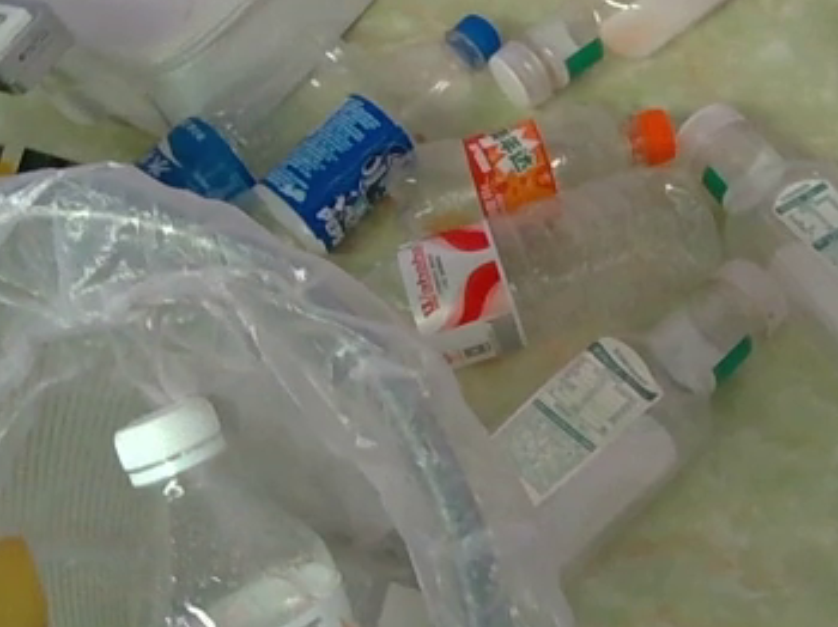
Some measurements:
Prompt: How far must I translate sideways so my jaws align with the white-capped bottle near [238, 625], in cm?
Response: Left 7.5 centimetres

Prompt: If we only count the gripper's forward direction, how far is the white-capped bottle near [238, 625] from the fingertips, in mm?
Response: 129 millimetres

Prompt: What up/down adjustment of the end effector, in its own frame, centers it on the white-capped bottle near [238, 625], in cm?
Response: Down 15.6 centimetres

